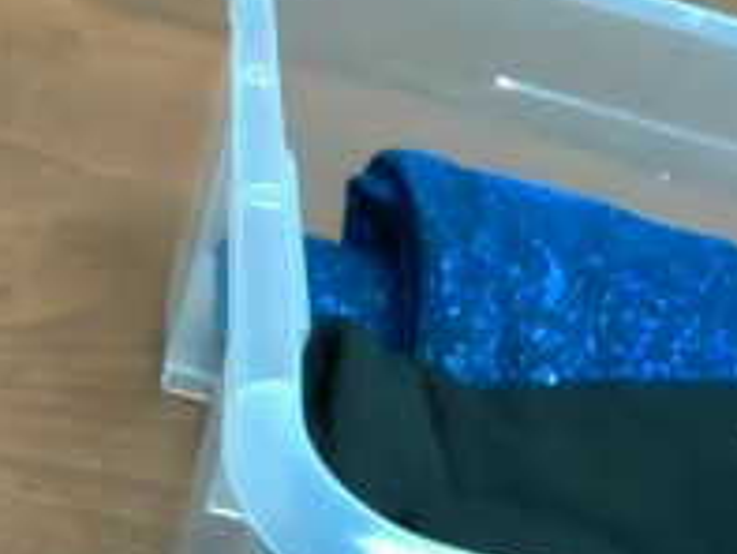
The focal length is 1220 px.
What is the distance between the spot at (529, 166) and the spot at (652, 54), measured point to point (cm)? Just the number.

5.3

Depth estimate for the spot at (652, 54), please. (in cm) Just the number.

41.0

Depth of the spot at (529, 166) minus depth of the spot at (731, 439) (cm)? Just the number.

12.6

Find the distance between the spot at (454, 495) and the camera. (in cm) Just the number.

27.1

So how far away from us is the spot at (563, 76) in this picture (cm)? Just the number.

41.2

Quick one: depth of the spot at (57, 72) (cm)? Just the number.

51.9

